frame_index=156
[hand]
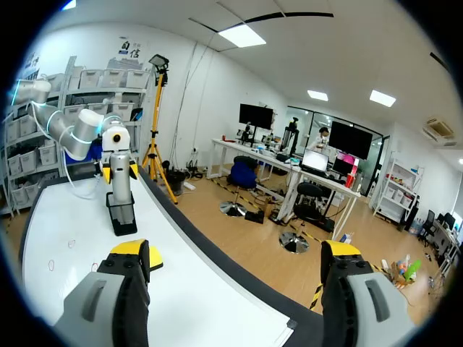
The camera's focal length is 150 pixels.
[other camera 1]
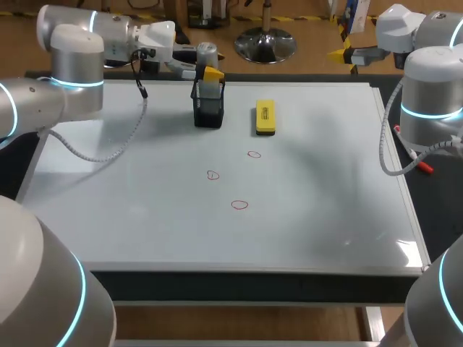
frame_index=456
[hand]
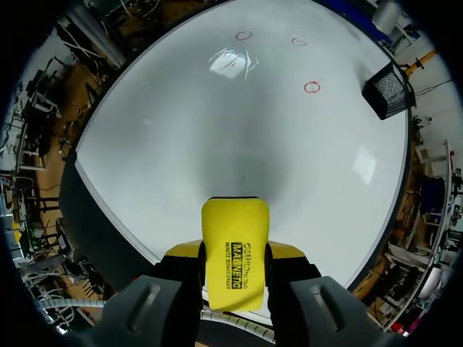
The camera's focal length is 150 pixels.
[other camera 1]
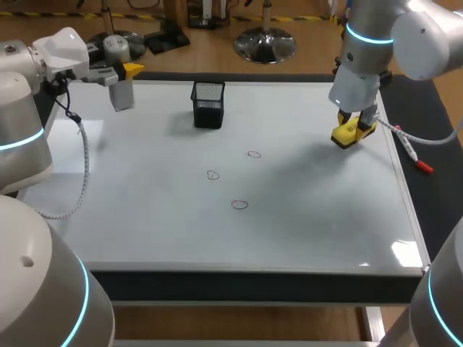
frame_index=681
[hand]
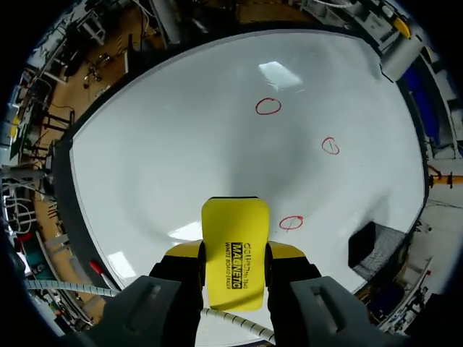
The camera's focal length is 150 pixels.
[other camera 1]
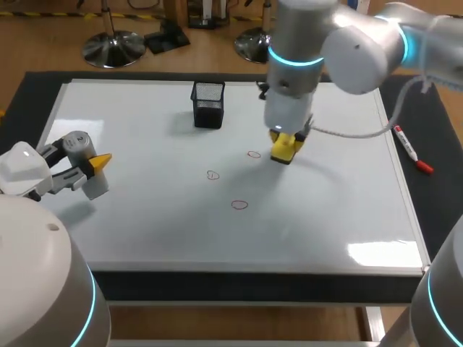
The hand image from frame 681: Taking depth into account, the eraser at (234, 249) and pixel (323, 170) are 17 centimeters apart.
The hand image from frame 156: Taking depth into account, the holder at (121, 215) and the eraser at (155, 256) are 14 centimeters apart.
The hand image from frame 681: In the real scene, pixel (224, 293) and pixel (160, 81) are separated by 28 centimeters, point to point.
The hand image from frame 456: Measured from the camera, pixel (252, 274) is 9 centimeters away.
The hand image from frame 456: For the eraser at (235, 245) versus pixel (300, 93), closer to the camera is the eraser at (235, 245).
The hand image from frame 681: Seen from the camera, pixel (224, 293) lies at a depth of 9 centimeters.
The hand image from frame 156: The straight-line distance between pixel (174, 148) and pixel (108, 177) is 258 centimeters.
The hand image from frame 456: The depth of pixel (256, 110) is 18 centimeters.
